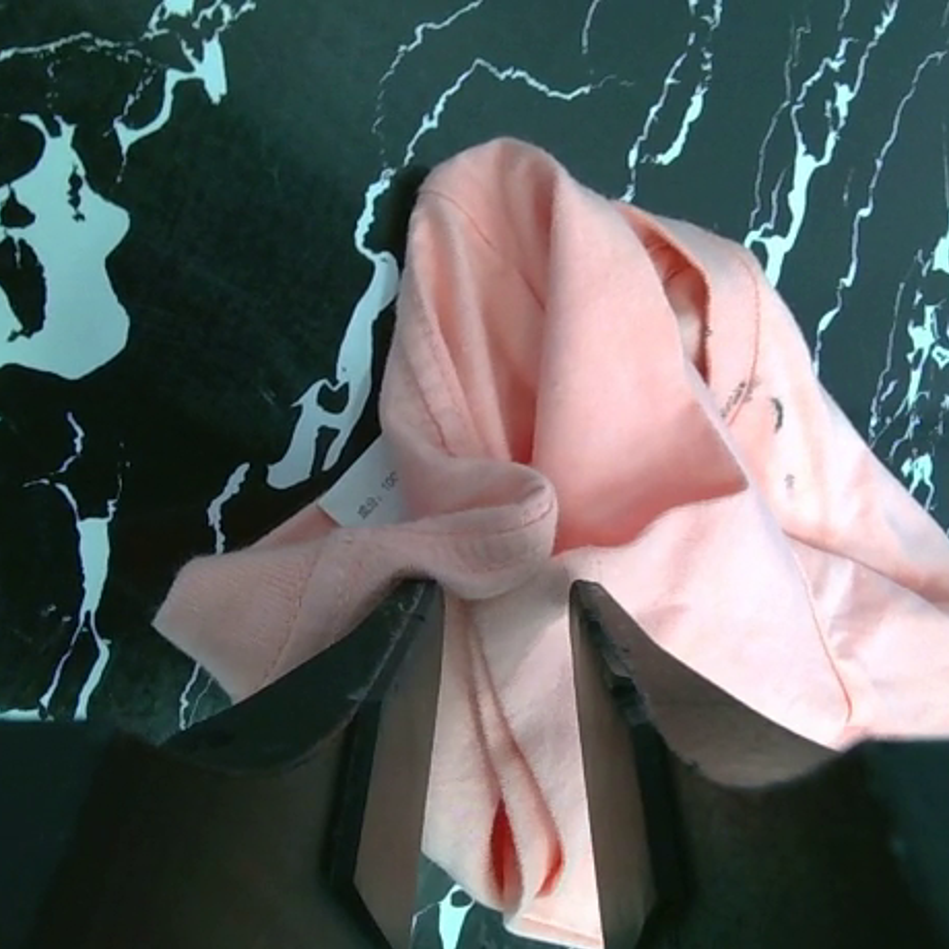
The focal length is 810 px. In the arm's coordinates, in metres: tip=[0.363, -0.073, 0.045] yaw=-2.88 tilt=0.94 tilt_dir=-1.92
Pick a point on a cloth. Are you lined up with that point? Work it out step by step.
Cloth: pixel (607, 413)
Where the gripper would land if lowered vertically: (504, 606)
Gap right in the image: about 0.027 m
Gap up in the image: about 0.035 m
Image right, in the arm's axes = (cos(yaw), sin(yaw)) = (cos(-2.88), sin(-2.88)) = (-0.966, -0.259)
Image up, in the arm's axes = (-sin(yaw), cos(yaw)) = (0.259, -0.966)
Move = gap right * image right + gap up * image up = 0.027 * (-0.966, -0.259) + 0.035 * (0.259, -0.966) = (-0.017, -0.041) m
New position = tip + move = (0.363, -0.073) + (-0.017, -0.041) = (0.346, -0.114) m
Length of the move = sqrt((-0.017)^2 + (-0.041)^2) = 0.044 m
Lined up (within 0.02 m)? 0.044 >= 0.02, so no
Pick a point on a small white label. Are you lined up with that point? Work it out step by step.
Small white label: pixel (364, 496)
Where the gripper would land if lowered vertically: (504, 606)
Gap right in the image: about -0.013 m
Gap up in the image: about 0.018 m
Image right, in the arm's axes = (cos(yaw), sin(yaw)) = (cos(-2.88), sin(-2.88)) = (-0.966, -0.259)
Image up, in the arm's axes = (-sin(yaw), cos(yaw)) = (0.259, -0.966)
Move = gap right * image right + gap up * image up = -0.013 * (-0.966, -0.259) + 0.018 * (0.259, -0.966) = (0.017, -0.014) m
New position = tip + move = (0.363, -0.073) + (0.017, -0.014) = (0.380, -0.087) m
Length of the move = sqrt(0.017^2 + (-0.014)^2) = 0.022 m
Lined up (within 0.02 m)? 0.022 >= 0.02, so no
